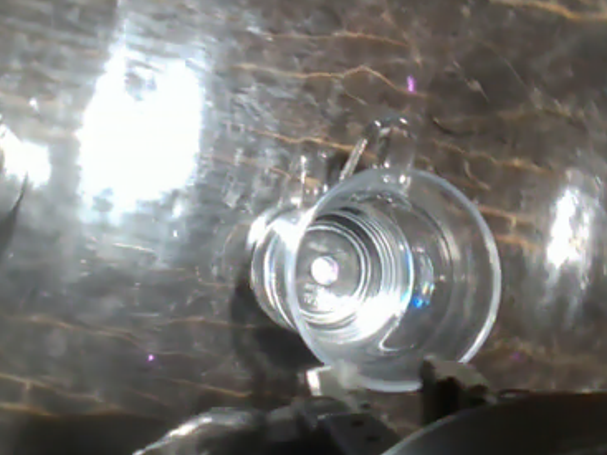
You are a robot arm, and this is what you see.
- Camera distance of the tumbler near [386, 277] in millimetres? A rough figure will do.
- Around 407 mm.
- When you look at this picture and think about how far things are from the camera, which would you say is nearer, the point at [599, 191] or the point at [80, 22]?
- Pretty sure it's the point at [80, 22].
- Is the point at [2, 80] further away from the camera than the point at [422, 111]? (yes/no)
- No.
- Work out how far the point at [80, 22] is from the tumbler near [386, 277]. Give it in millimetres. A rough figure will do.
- It comes to 216 mm.
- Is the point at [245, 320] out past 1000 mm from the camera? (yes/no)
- No.
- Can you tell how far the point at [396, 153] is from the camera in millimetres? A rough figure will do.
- It's about 447 mm away.
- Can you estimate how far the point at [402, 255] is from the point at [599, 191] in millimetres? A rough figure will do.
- Best guess: 166 mm.
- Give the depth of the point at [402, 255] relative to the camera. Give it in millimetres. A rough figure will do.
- Roughly 390 mm from the viewpoint.
